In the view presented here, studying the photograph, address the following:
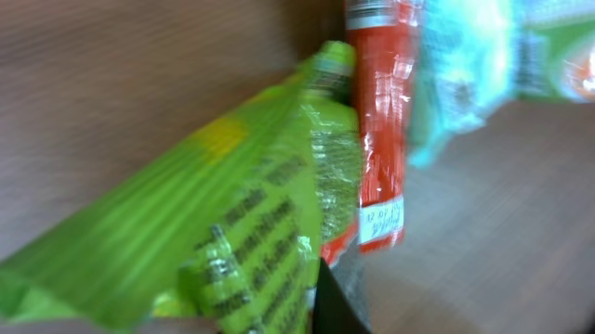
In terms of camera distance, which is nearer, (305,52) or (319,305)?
(319,305)

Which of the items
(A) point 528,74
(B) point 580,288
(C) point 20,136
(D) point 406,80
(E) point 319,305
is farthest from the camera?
(B) point 580,288

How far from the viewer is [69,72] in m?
0.104

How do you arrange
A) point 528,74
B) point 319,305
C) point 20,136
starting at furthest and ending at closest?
1. point 528,74
2. point 20,136
3. point 319,305

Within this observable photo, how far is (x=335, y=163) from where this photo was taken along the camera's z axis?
0.348 feet

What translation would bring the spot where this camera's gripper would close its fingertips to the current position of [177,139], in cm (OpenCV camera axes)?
(-4.7, -4.5, 2.5)

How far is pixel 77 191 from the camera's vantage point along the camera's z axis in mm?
109

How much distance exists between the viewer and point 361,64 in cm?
12.5

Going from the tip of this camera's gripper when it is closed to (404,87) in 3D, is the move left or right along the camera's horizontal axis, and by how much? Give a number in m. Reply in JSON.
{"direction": "right", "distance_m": 0.048}

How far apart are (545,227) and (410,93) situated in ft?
0.660

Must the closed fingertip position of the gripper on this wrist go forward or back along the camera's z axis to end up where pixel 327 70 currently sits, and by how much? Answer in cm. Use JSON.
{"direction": "forward", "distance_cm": 2.2}

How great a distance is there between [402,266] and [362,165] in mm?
87

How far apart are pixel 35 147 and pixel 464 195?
221mm

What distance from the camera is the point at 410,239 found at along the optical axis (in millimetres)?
180

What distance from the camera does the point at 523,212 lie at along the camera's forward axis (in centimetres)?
22.7

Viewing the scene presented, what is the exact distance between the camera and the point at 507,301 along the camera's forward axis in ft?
0.765

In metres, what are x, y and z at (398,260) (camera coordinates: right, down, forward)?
(0.059, 0.055, 0.178)

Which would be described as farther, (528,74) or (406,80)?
(528,74)

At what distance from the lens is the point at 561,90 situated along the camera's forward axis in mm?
156

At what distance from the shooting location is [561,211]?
249 millimetres

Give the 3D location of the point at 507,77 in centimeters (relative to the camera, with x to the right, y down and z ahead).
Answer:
(10.8, -4.7, 15.4)

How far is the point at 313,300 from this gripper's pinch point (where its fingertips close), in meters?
0.025

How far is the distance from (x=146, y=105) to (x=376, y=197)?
103 millimetres

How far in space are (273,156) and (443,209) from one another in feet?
0.505

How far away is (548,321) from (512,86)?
0.763 feet

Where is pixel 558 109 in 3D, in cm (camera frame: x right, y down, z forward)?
(20.0, -4.4, 22.9)

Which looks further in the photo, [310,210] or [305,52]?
[305,52]
